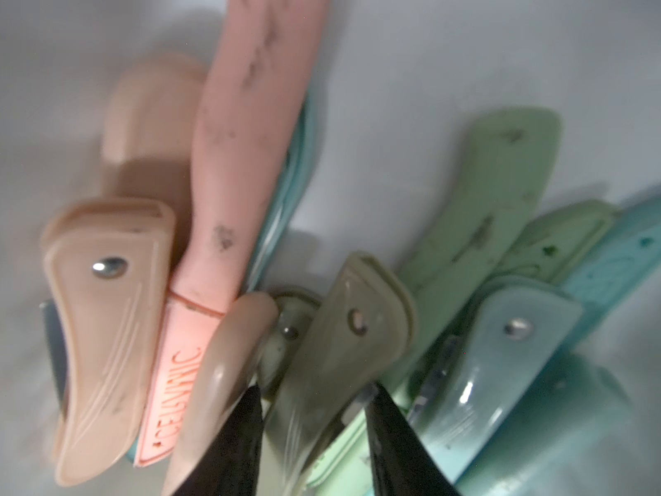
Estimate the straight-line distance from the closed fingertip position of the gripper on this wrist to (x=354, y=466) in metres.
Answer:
0.039

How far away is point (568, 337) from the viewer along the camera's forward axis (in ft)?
0.268

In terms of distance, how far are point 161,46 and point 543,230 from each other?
0.319 ft

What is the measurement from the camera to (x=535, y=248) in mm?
71

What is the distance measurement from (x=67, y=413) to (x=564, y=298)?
127 millimetres

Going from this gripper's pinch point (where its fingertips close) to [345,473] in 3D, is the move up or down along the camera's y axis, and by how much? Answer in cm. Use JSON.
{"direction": "down", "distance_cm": 3.7}

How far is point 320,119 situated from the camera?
0.216ft

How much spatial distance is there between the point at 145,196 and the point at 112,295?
2.1cm

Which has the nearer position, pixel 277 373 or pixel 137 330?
pixel 137 330

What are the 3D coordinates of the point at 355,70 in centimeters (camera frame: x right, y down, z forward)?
(0.5, -3.7, 6.1)

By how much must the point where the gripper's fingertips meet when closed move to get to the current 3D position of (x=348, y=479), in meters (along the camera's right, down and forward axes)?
(0.011, 0.040, 0.021)

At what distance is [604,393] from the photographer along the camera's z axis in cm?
7.4

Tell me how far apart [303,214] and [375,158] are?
23 millimetres

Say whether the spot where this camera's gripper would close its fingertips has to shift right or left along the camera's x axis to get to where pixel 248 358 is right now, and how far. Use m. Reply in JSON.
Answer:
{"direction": "left", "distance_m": 0.018}

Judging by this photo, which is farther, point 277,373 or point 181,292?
point 277,373

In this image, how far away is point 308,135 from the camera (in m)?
0.066

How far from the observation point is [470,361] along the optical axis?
3.09 inches

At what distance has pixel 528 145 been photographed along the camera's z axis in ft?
0.192

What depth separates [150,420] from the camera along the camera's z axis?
0.268 feet

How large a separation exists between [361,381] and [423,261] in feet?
0.109

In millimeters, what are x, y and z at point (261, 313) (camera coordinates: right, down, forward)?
(-19, 16, 74)

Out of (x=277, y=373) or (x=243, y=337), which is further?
(x=277, y=373)

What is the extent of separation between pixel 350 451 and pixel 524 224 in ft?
0.321

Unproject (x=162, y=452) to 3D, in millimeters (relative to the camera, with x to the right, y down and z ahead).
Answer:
(-57, 64, 92)

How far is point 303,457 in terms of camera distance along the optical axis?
8.5 centimetres
